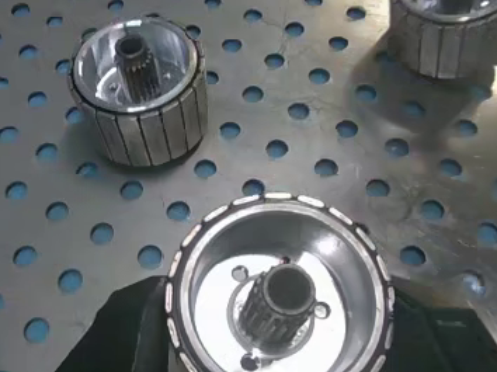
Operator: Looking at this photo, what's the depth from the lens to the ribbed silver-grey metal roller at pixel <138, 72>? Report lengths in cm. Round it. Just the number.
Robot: 15
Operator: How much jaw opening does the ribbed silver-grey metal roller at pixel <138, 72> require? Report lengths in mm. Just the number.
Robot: 36
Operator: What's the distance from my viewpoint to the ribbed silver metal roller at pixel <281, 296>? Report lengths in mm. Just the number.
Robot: 93
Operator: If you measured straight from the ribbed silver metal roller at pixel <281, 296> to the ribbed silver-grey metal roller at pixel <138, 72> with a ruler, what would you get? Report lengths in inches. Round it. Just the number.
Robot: 3
